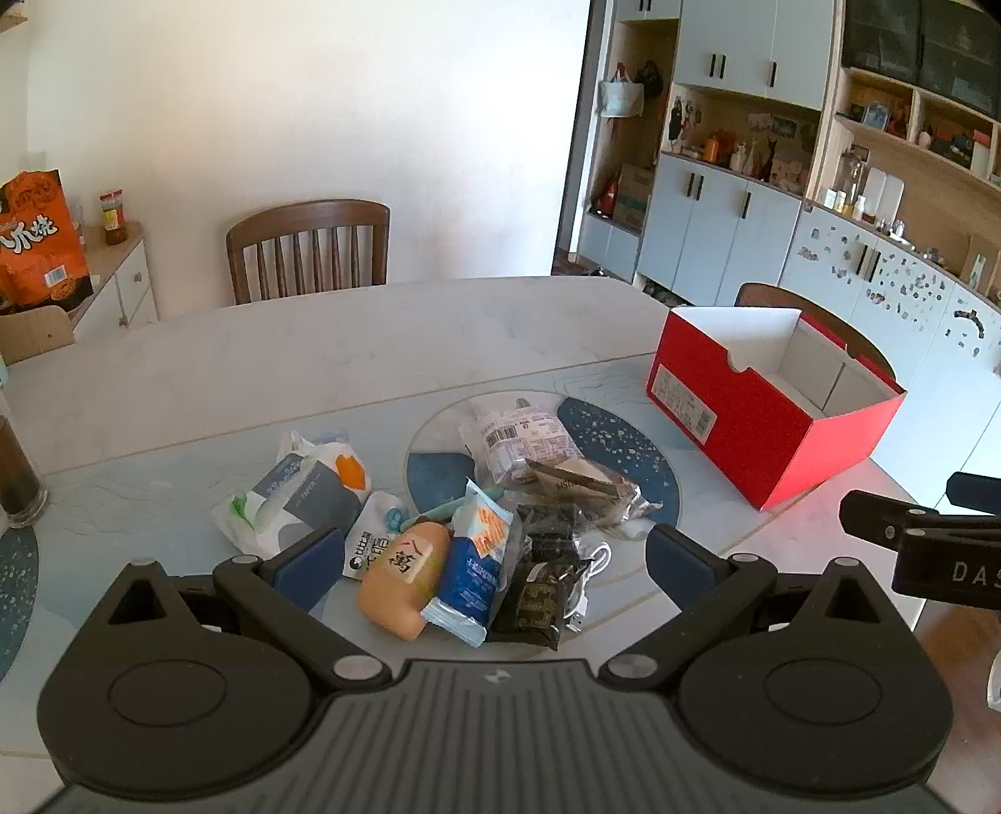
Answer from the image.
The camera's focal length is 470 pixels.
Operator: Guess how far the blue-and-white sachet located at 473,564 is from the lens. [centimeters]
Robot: 27cm
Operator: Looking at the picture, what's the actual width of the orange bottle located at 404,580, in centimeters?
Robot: 4cm
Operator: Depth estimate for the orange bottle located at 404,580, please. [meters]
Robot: 0.25m
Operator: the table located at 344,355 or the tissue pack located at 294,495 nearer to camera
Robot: The tissue pack
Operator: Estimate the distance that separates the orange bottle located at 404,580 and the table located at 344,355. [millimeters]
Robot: 353mm
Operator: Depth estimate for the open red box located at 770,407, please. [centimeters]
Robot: 37cm
